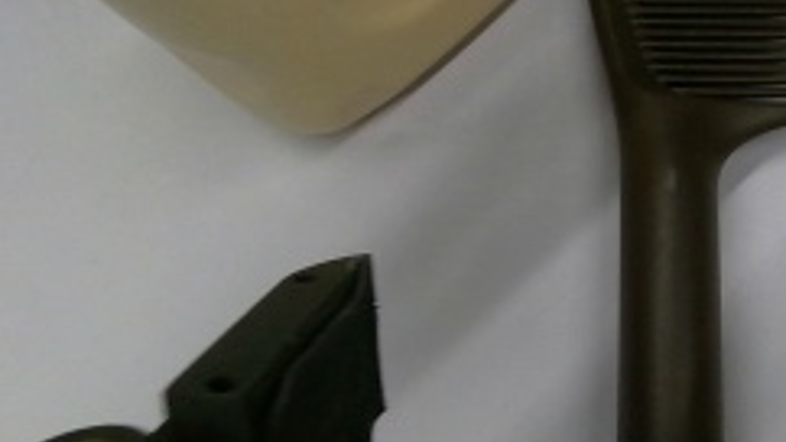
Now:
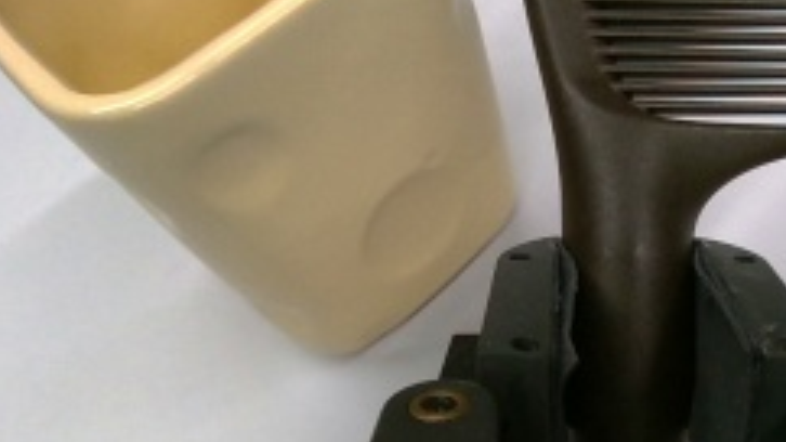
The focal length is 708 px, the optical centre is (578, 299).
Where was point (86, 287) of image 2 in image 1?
[2, 29]
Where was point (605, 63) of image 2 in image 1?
moved
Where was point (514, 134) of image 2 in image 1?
out of view
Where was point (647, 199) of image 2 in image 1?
moved
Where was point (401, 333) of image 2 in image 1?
[397, 112]
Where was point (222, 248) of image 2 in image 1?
out of view
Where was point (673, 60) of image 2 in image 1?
moved
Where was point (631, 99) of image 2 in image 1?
moved
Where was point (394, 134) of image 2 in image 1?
out of view
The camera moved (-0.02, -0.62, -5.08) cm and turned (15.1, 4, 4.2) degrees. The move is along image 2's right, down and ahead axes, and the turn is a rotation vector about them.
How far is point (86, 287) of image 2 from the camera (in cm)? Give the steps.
Match in image 1: (2, 29)
Lens distortion: small
Corrected for the turn = (2, 29) rotated by (-15.1, -4, -4.2) degrees = (-61, 261)
Parallax in x = -61 − 86 = -147 px
Pixels from centre = -61 − 578 = -639 px
Depth = (focal length × move right − pixels from centre × move ahead) ÷ parallax = (708 × (-0.02) − (-639) × (-5.08)) ÷ (-147) = (-14.16 − 3246.12) ÷ (-147) = -3260.28 ÷ (-147) = 22.2 cm
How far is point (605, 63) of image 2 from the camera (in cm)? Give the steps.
Match in image 1: it moved, so can't triangulate
Depth by eye ≈ 10.0 cm
